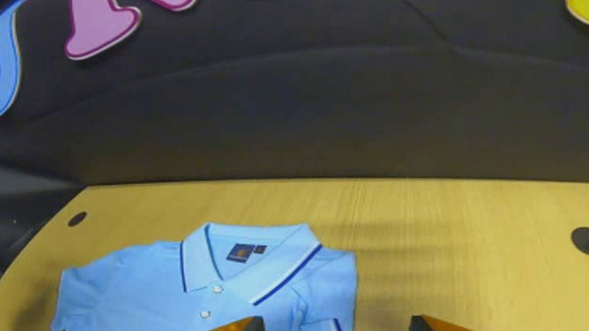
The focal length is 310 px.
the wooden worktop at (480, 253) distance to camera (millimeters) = 258
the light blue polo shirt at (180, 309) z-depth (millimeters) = 268
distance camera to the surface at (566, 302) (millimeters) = 168
